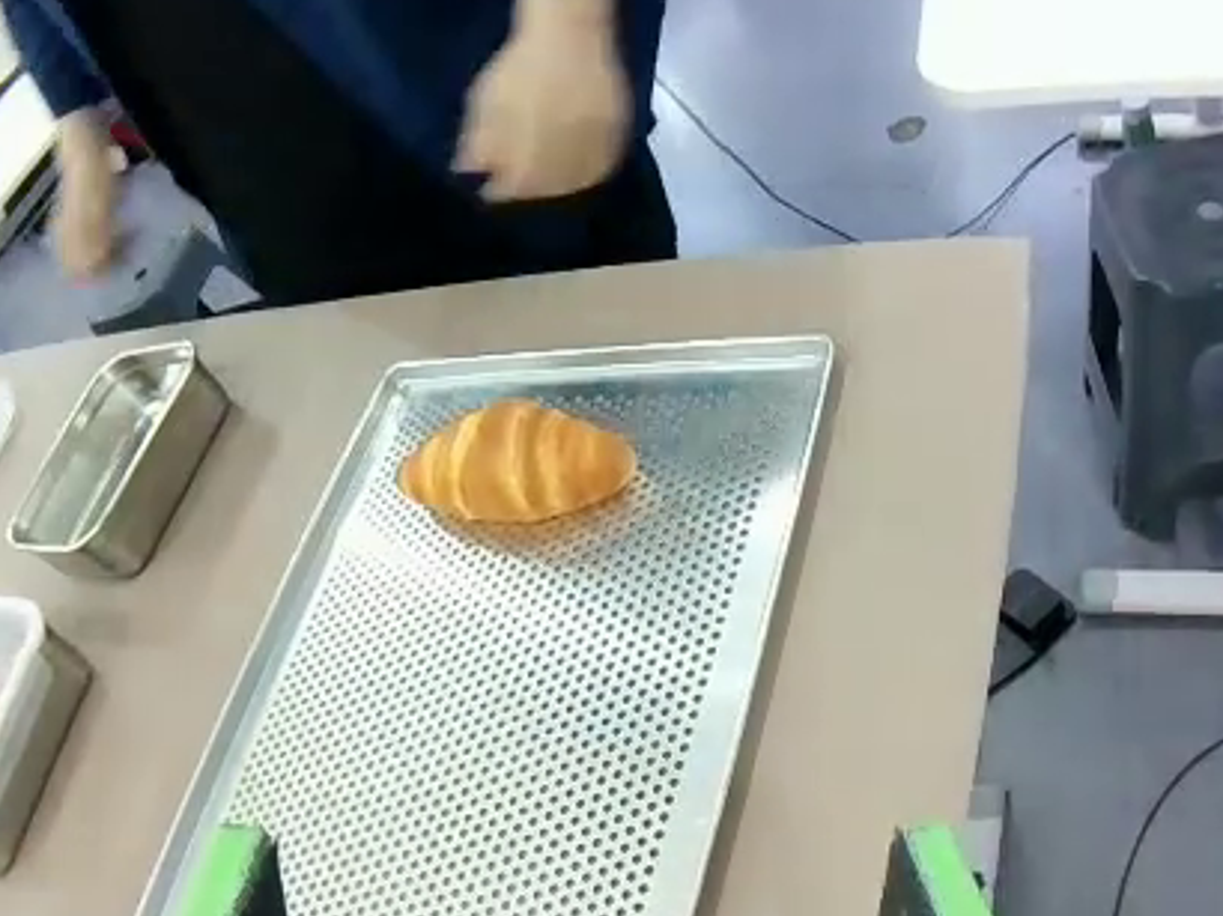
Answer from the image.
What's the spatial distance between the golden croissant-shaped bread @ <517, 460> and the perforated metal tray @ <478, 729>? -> Close to 13.9 centimetres.
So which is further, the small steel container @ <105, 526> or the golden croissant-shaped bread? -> That would be the small steel container.
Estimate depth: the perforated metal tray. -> Maybe 52.2 centimetres.
